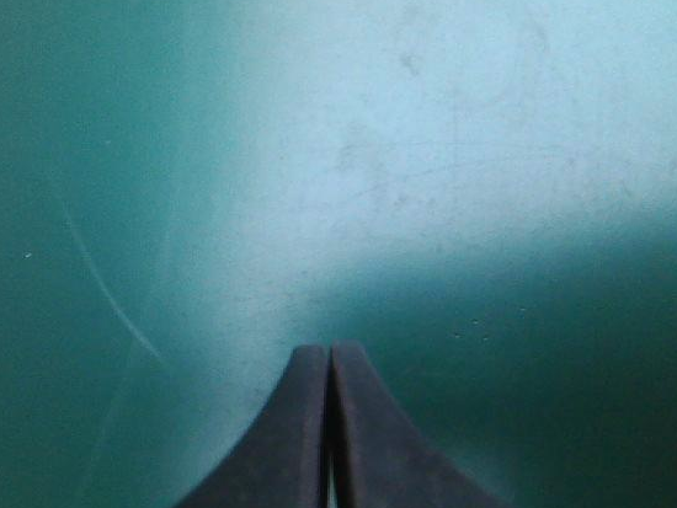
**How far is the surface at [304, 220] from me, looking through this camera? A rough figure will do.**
33cm

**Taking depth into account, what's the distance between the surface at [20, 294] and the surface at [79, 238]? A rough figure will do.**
4cm

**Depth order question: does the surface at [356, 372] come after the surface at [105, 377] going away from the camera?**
no

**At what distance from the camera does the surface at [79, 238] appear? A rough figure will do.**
30cm

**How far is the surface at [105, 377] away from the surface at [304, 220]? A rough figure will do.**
13cm

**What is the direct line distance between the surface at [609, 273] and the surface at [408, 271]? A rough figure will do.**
12cm

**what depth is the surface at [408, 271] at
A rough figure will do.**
34cm

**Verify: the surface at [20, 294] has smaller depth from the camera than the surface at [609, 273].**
yes

